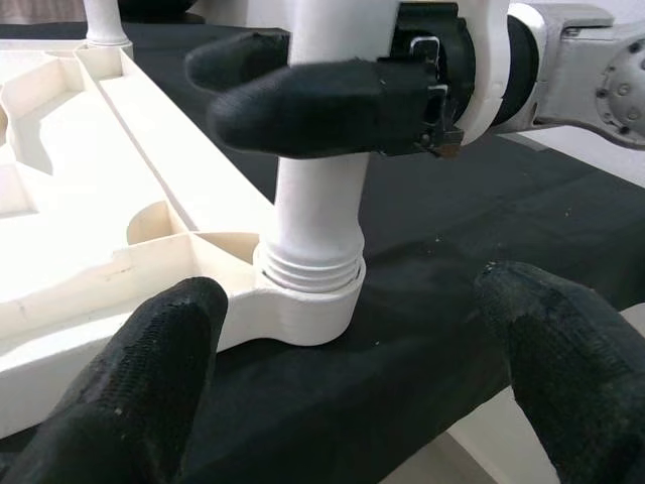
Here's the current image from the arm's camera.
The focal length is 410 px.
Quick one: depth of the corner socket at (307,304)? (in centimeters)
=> 20.5cm
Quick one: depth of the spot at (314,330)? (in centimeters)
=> 20.9cm
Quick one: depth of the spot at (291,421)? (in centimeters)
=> 17.9cm
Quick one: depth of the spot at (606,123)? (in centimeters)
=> 19.3cm
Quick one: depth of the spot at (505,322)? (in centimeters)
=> 8.8cm
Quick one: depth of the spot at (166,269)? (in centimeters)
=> 20.9cm
